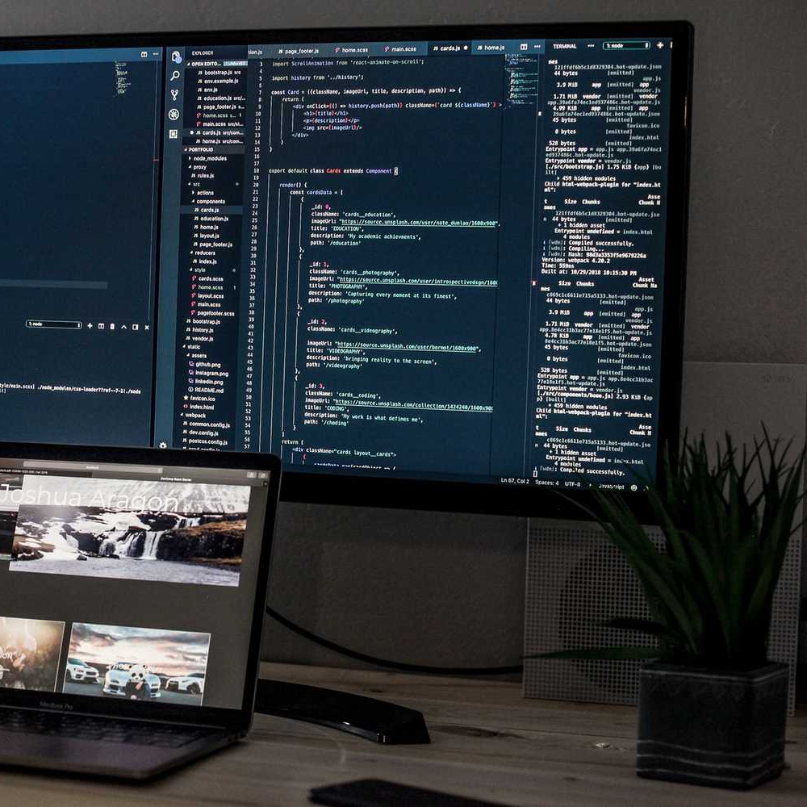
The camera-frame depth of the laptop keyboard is 1.32 m.
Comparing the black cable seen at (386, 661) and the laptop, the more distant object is the black cable.
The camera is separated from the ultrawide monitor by 1.49 m.
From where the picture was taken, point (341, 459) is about 1.48 m away.
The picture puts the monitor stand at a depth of 1.39 m.
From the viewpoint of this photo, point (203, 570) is 1.37 m away.
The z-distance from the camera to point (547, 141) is 1.43 m.
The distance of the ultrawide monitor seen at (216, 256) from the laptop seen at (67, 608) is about 0.33 m.
